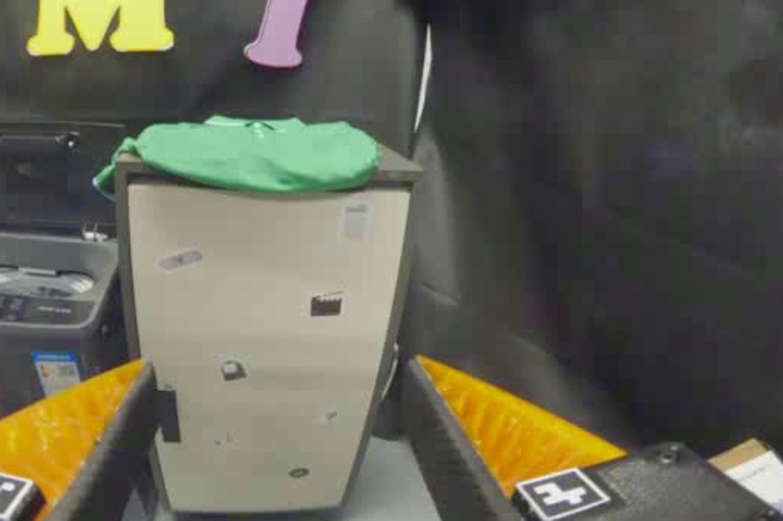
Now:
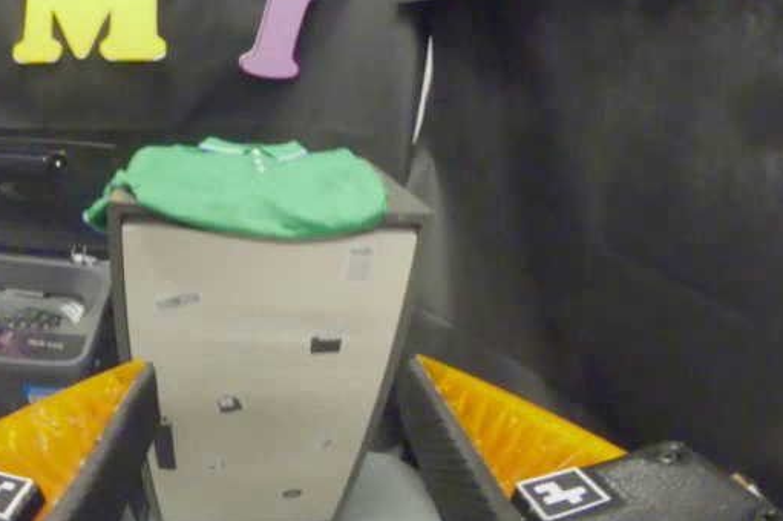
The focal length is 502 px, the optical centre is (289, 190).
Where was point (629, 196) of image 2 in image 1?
[620, 158]
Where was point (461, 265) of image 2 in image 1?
[466, 245]
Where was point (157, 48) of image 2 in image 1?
[165, 39]
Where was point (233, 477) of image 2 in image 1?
[239, 453]
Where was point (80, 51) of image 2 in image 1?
[91, 43]
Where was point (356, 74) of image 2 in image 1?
[358, 62]
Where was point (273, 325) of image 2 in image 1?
[274, 285]
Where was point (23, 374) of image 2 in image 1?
[34, 339]
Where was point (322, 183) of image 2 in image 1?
[318, 144]
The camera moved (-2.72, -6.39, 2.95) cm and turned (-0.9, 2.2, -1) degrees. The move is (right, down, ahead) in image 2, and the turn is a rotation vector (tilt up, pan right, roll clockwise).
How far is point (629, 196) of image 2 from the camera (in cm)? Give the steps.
Same point in image 1: (620, 158)
Lens distortion: too large to triangulate
Estimated depth ≈ 58.6 cm
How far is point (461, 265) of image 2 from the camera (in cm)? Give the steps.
Same point in image 1: (466, 245)
Lens distortion: too large to triangulate
Estimated depth ≈ 103.2 cm
